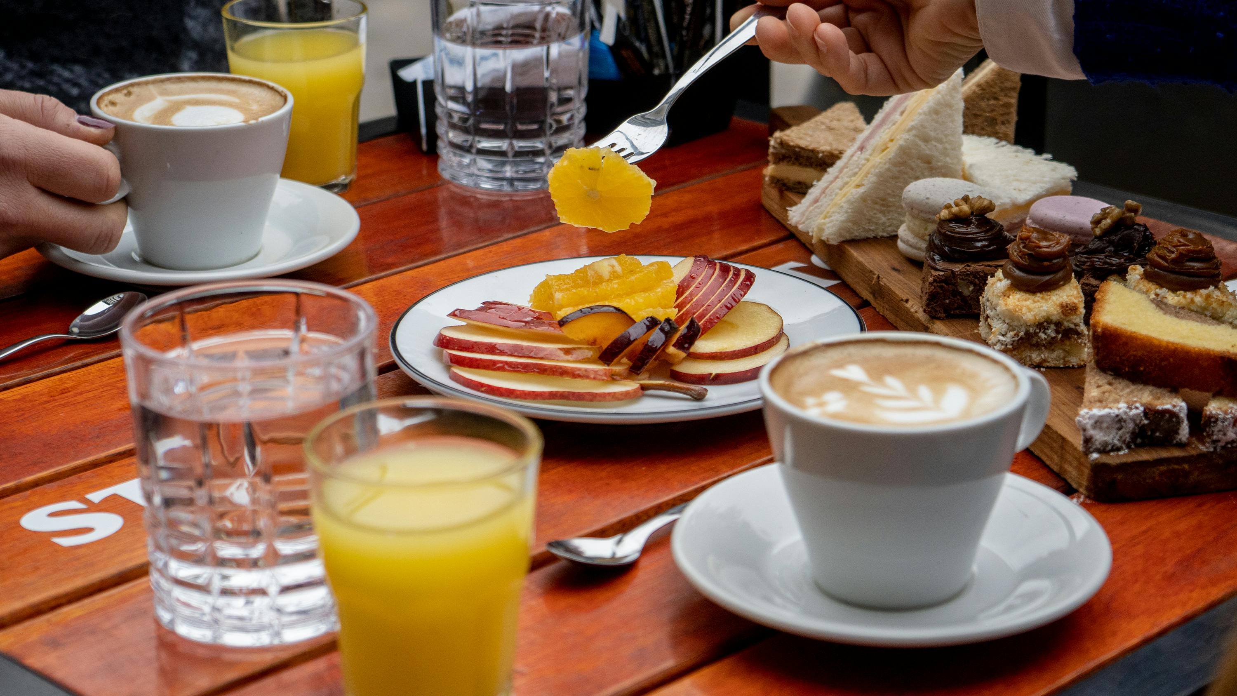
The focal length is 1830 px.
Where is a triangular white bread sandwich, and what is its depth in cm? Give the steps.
Location: (886, 166)
Endpoints: (812, 238), (961, 94)
Apparent span = √((961 − 812)² + (238 − 94)²) = 207 px
Physical span ≈ 10.8 cm
Depth = focal length × physical span / apparent span = 1830 × 10.8 / 207 = 95.5 cm
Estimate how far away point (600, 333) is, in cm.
75.0
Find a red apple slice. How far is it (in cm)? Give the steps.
Location: (544, 387)
Endpoints: (450, 375), (638, 394)
Apparent span = √((638 − 450)² + (394 − 375)²) = 189 px
Physical span ≈ 7.6 cm
Depth = focal length × physical span / apparent span = 1830 × 7.6 / 189 = 73.6 cm
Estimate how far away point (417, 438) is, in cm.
56.9
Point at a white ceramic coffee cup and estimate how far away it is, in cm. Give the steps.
Location: (898, 487)
Endpoints: (804, 541), (1049, 398)
Apparent span = √((1049 − 804)² + (541 − 398)²) = 284 px
Physical span ≈ 9.1 cm
Depth = focal length × physical span / apparent span = 1830 × 9.1 / 284 = 58.6 cm
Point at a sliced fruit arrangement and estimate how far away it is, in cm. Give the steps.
Location: (617, 333)
Endpoints: (437, 345), (781, 318)
Apparent span = √((781 − 437)² + (345 − 318)²) = 345 px
Physical span ≈ 14.3 cm
Depth = focal length × physical span / apparent span = 1830 × 14.3 / 345 = 75.9 cm
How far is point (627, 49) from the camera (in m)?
1.099
